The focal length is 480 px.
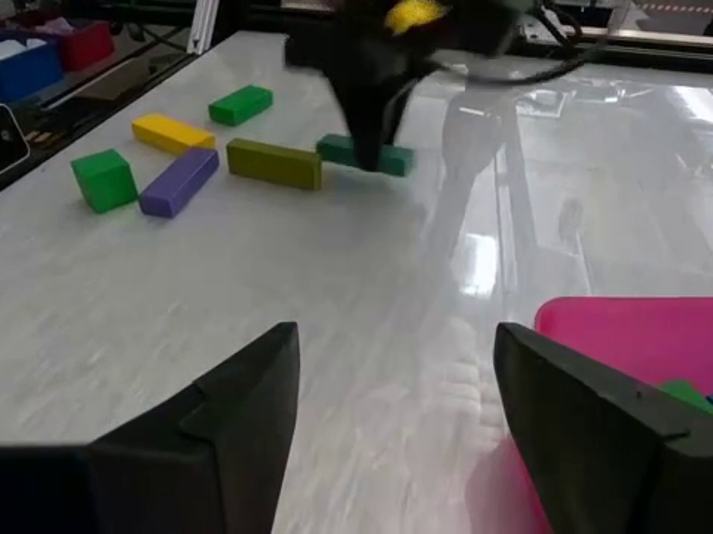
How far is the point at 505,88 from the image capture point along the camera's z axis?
20.98 inches

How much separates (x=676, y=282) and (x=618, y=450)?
284mm

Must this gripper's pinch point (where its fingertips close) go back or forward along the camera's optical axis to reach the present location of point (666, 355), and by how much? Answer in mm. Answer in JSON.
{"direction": "forward", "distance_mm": 90}

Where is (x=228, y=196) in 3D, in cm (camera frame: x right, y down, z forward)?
(-9.5, -5.2, 36.2)

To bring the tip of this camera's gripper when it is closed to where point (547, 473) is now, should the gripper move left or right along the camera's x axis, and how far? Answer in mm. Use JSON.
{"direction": "right", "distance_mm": 25}

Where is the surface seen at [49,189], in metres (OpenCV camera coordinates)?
(-0.230, -0.059, 0.364)

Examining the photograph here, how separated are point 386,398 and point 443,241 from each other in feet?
0.423

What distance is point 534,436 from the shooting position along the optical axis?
0.294ft

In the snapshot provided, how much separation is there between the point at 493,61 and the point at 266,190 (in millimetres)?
376

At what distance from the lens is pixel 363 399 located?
0.765 ft

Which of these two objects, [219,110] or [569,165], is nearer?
[569,165]

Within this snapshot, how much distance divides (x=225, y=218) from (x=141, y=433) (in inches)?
11.48

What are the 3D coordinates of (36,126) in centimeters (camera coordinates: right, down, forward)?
(-26.9, -11.8, 40.7)

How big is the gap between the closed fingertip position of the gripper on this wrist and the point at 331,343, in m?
0.152

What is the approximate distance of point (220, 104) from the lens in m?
0.450

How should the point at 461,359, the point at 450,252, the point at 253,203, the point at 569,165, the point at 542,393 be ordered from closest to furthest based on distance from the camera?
the point at 542,393 < the point at 461,359 < the point at 450,252 < the point at 253,203 < the point at 569,165

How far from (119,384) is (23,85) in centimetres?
319.1

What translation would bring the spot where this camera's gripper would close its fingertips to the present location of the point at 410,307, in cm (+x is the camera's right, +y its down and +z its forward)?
(2.2, 0.4, 17.0)

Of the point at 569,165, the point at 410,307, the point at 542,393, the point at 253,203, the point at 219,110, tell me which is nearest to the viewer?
the point at 542,393

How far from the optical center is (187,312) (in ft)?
0.896

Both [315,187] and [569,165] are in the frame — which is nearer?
[315,187]

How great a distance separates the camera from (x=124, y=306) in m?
0.275

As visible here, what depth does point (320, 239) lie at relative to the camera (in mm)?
325

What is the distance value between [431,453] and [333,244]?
15.3 cm

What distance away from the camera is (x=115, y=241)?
1.044ft

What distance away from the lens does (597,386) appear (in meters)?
0.075

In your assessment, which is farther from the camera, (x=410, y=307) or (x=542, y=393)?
(x=410, y=307)
